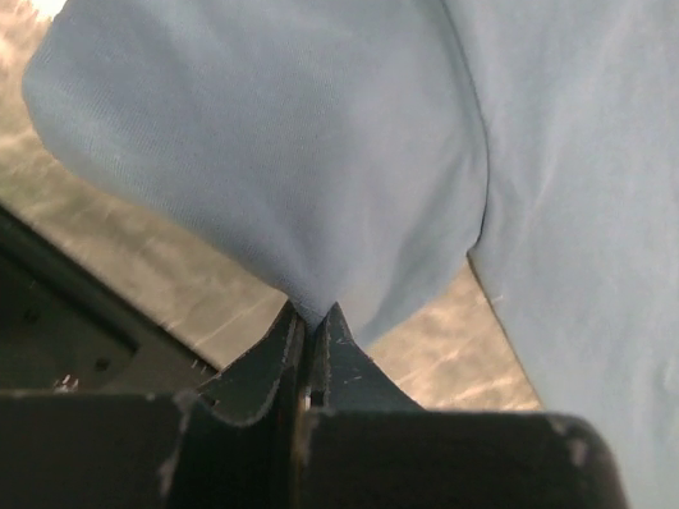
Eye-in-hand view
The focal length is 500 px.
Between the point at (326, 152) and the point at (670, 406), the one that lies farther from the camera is the point at (670, 406).
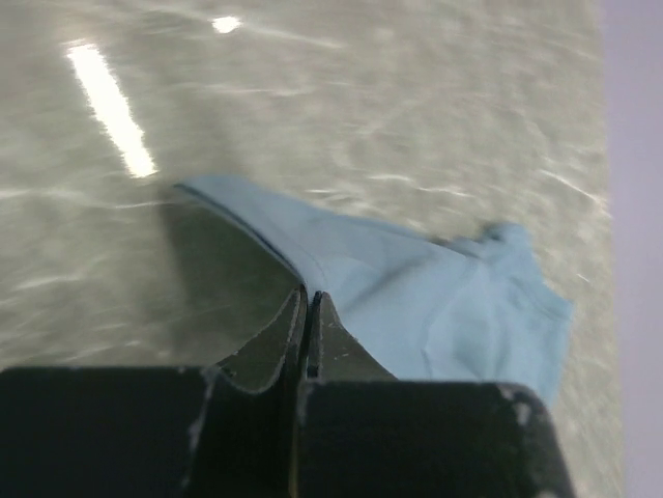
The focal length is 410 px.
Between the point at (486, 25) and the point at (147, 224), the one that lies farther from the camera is the point at (486, 25).
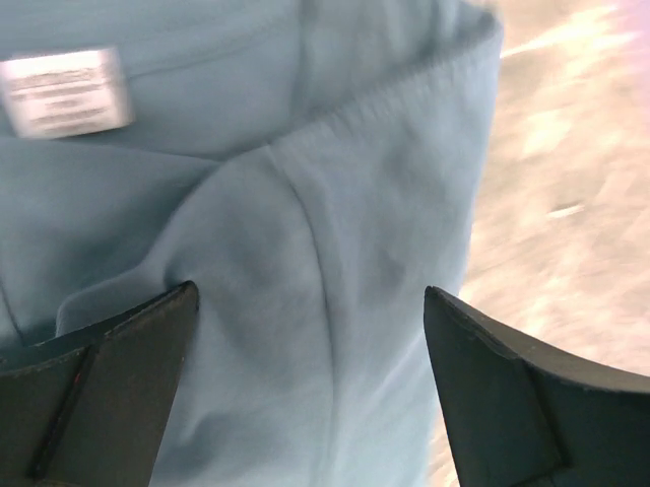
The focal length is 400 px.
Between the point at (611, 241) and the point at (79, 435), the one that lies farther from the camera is the point at (611, 241).
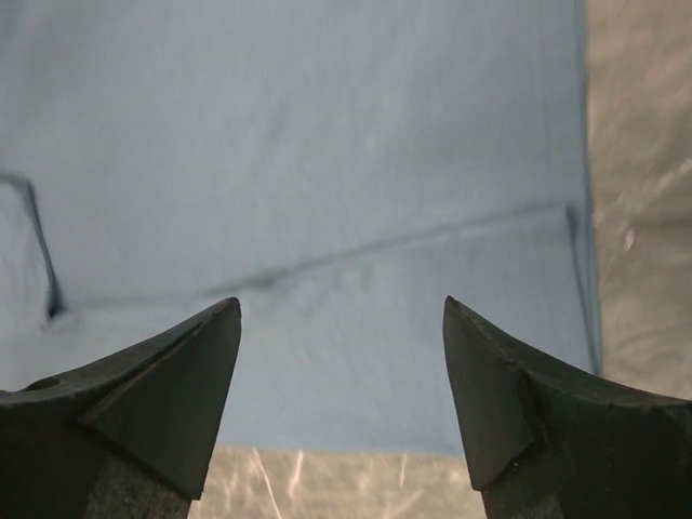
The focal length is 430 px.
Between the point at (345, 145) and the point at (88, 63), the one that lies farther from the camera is the point at (88, 63).
